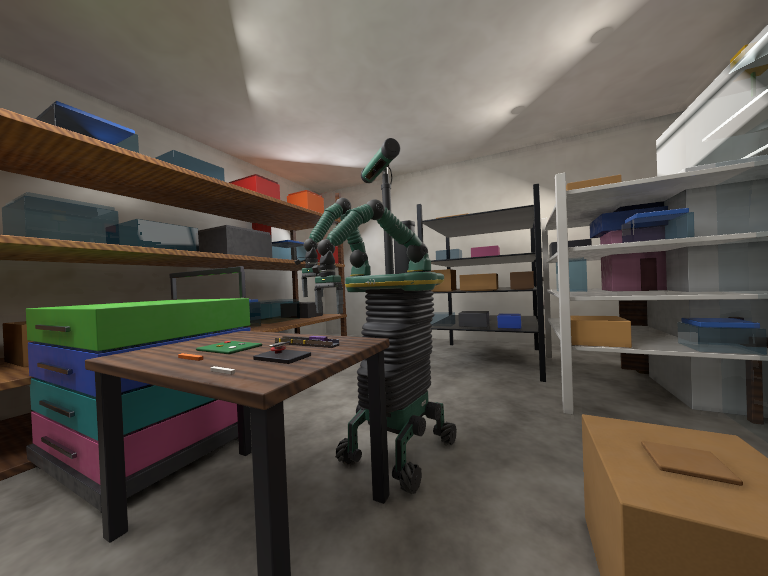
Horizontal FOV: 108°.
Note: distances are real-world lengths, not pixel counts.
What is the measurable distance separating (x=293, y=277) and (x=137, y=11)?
133.68 inches

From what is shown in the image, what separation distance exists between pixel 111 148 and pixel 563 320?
3.387 m

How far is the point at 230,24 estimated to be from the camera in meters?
2.088

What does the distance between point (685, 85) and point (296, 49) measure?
397.8cm

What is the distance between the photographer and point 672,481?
737mm

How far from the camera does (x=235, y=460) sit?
1.602 m

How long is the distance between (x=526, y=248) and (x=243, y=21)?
4.087 meters

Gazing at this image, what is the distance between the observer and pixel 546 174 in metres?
4.093

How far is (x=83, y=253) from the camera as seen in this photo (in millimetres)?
2012

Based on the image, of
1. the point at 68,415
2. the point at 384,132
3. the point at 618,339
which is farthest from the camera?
the point at 384,132

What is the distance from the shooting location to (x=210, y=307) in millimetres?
1652

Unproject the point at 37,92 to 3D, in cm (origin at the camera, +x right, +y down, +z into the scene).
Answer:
(-303.7, -171.4, 246.0)

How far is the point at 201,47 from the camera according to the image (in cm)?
227.4

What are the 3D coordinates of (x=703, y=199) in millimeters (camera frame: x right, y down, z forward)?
(2192, -607, 1926)

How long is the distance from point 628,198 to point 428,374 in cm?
205.1

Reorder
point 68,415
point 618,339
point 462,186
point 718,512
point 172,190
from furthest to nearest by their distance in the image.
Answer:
1. point 462,186
2. point 172,190
3. point 618,339
4. point 68,415
5. point 718,512

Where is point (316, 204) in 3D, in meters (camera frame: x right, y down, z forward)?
(-0.970, -1.200, 4.033)

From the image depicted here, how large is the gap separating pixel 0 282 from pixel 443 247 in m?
4.860

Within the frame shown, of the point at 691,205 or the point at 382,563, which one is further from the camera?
the point at 691,205

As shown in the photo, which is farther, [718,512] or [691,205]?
[691,205]

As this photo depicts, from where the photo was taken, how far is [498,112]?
3317 millimetres

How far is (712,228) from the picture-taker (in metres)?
1.910

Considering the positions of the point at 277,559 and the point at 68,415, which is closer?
the point at 277,559
